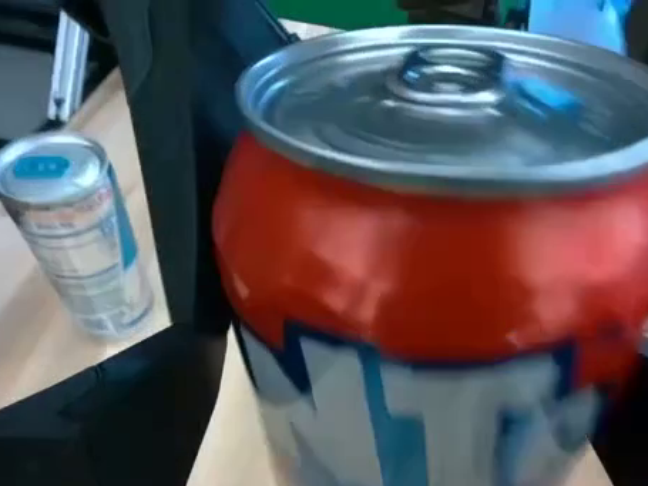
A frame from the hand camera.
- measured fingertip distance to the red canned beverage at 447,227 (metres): 0.064
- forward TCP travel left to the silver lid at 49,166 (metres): 0.131
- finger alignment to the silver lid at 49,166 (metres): 0.162 to the left, 0.016 up
